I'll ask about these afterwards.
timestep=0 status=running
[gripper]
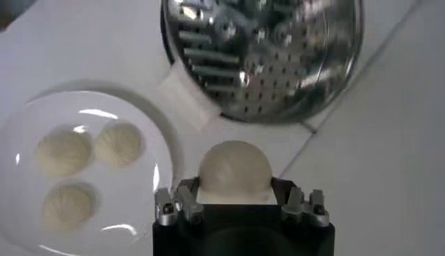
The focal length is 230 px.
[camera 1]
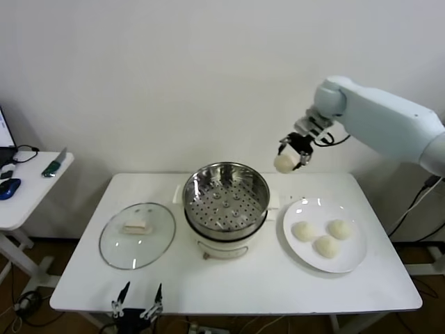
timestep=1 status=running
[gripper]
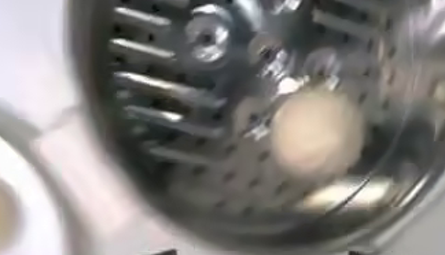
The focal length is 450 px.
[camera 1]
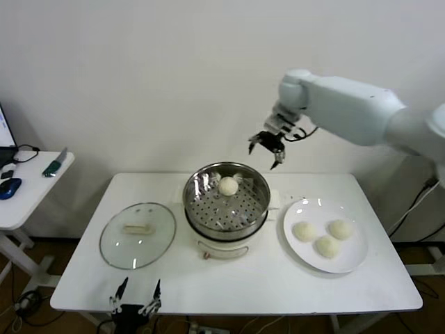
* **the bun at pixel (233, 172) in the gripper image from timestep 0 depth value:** 22.8 centimetres.
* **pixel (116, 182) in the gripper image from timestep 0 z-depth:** 46.1 centimetres.
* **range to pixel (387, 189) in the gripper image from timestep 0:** 68.7 centimetres.
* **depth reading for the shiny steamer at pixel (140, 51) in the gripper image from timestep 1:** 34.5 centimetres.
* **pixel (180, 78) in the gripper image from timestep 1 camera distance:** 35.5 centimetres.
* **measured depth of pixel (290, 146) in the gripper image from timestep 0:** 58.0 centimetres.
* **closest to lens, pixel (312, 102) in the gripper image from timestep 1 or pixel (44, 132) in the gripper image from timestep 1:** Pixel (312, 102) in the gripper image from timestep 1.
